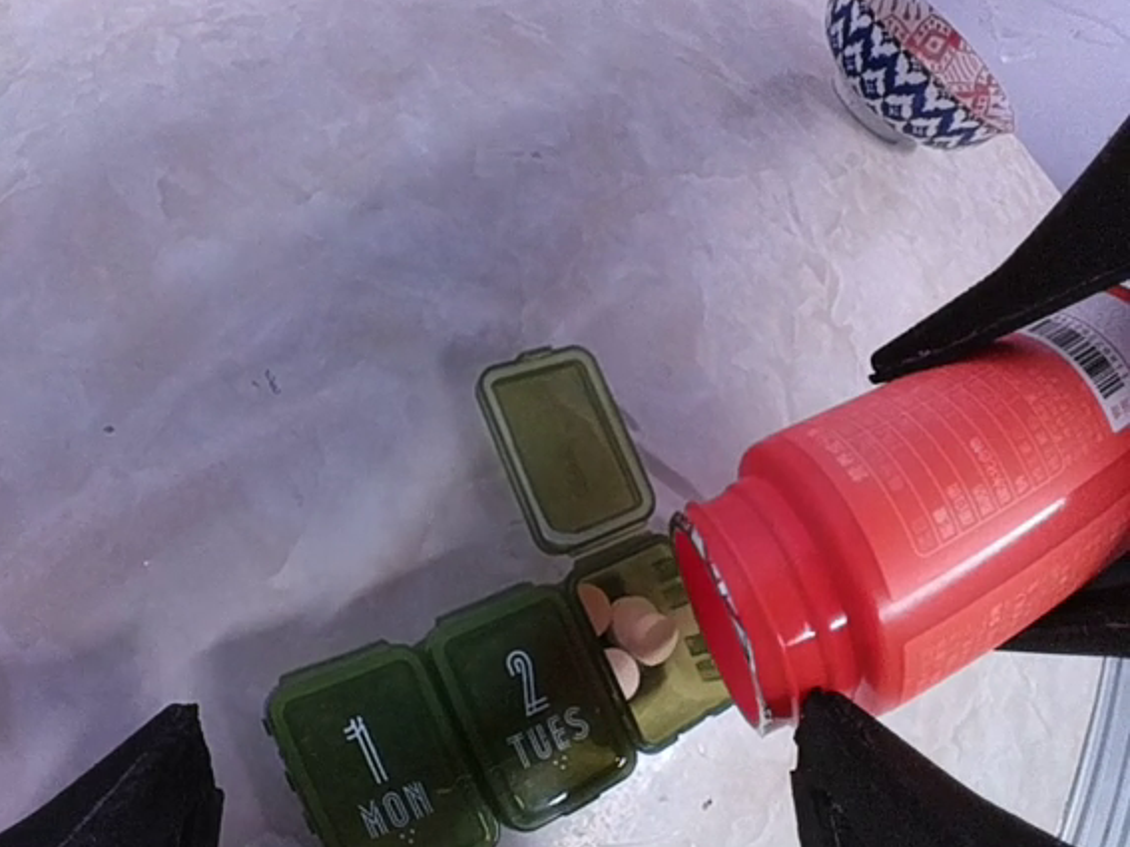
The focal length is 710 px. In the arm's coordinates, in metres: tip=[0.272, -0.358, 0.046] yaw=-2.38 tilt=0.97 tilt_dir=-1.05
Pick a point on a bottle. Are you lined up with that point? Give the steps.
Bottle: pixel (893, 535)
Spot straight below the gripper: (472, 744)
Gap right in the picture: about 0.043 m
Gap up in the picture: about 0.023 m
Picture right, in the arm's axes = (cos(yaw), sin(yaw)) = (cos(-2.38), sin(-2.38)) = (-0.724, -0.690)
Picture up, in the arm's axes = (-sin(yaw), cos(yaw)) = (0.690, -0.724)
Move = gap right * picture right + gap up * picture up = 0.043 * (-0.724, -0.690) + 0.023 * (0.690, -0.724) = (-0.015, -0.046) m
New position = tip + move = (0.272, -0.358) + (-0.015, -0.046) = (0.257, -0.404) m
Distance to move = sqrt((-0.015)^2 + (-0.046)^2) = 0.048 m
Lined up (within 0.02 m)? 0.048 >= 0.02, so no
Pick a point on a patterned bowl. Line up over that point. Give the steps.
Patterned bowl: pixel (911, 78)
Spot straight below the gripper: (472, 744)
Gap right in the picture: about 0.186 m
Gap up in the picture: about 0.231 m
Picture right, in the arm's axes = (cos(yaw), sin(yaw)) = (cos(-2.38), sin(-2.38)) = (-0.724, -0.690)
Picture up, in the arm's axes = (-sin(yaw), cos(yaw)) = (0.690, -0.724)
Move = gap right * picture right + gap up * picture up = 0.186 * (-0.724, -0.690) + 0.231 * (0.690, -0.724) = (0.025, -0.296) m
New position = tip + move = (0.272, -0.358) + (0.025, -0.296) = (0.297, -0.654) m
Distance to move = sqrt(0.025^2 + (-0.296)^2) = 0.297 m
Lined up before the move (within 0.02 m)? 0.297 >= 0.02, so no
